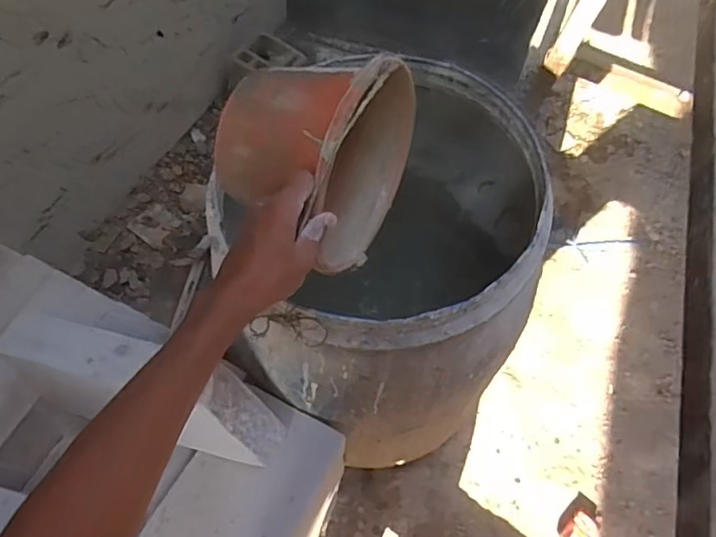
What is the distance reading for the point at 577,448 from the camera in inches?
62.70

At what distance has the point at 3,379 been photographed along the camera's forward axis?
95.1cm

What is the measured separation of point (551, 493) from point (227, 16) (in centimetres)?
193.8

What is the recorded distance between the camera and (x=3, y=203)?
1450mm

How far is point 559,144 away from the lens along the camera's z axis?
2336 millimetres

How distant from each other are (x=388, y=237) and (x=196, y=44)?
1209 millimetres

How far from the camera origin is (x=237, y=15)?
2.146m

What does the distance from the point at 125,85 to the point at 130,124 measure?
12.9cm

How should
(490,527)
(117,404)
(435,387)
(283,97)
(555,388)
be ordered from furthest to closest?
(555,388), (490,527), (435,387), (283,97), (117,404)

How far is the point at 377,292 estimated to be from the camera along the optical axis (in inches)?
50.28

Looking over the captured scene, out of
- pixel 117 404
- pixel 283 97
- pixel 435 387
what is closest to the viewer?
pixel 117 404

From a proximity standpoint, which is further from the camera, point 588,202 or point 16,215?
point 588,202

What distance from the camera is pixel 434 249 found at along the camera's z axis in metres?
1.272

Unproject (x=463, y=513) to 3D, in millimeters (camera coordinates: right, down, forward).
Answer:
(272, 633, 1459)

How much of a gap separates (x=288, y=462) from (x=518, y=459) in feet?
2.858

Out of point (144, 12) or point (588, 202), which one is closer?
point (144, 12)

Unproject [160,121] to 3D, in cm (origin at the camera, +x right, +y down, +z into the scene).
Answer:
(-70.2, -52.1, 195.7)

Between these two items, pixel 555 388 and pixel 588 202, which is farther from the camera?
pixel 588 202

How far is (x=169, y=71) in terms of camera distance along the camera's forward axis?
6.259ft

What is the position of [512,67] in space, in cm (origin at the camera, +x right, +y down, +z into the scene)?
(62.7, -82.2, 232.3)

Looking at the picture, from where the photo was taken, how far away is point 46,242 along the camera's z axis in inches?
63.26

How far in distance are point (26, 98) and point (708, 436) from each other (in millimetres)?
1586

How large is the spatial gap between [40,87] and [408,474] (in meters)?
1.411
